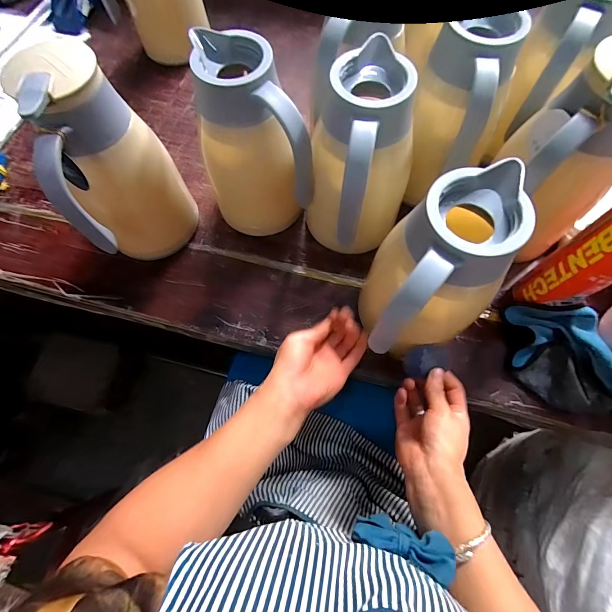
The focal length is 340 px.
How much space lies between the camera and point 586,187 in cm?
39.4

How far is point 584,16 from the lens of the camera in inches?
14.97

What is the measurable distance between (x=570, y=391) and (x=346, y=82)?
444 millimetres

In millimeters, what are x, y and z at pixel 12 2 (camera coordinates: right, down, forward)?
(-686, -710, 796)

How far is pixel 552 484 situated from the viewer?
0.503m

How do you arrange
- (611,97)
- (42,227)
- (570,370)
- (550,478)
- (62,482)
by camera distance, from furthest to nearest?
(62,482) > (42,227) > (550,478) > (570,370) > (611,97)

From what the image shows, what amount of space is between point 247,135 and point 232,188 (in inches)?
3.34

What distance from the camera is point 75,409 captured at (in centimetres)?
112.5

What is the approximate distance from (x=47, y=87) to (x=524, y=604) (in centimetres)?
62.4

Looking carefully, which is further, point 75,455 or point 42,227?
point 75,455

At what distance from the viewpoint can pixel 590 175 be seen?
1.250 ft

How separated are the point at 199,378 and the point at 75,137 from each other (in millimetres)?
1174

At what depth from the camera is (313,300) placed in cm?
50.5

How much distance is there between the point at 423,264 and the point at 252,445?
9.05 inches

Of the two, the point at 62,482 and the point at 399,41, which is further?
the point at 62,482

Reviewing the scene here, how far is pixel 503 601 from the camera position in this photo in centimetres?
28.5

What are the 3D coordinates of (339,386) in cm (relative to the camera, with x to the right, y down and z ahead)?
(3.8, 9.1, 38.7)

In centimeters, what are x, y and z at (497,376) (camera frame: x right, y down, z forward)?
(25.5, 9.3, 45.3)

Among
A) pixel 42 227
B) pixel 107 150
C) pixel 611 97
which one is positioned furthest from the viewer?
pixel 42 227

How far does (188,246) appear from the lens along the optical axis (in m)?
0.539

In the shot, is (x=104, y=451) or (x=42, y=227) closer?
(x=42, y=227)

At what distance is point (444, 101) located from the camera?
1.337ft

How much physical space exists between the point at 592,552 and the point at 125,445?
134.2 centimetres
